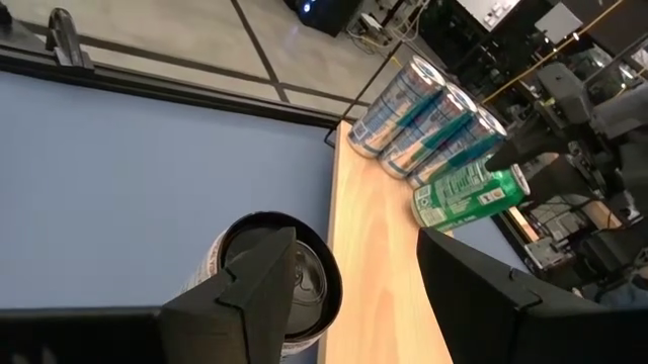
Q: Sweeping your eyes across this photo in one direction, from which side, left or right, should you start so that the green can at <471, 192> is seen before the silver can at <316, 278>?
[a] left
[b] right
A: b
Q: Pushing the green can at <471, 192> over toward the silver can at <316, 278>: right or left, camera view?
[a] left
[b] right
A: a
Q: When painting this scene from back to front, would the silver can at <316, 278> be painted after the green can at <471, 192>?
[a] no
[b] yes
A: b
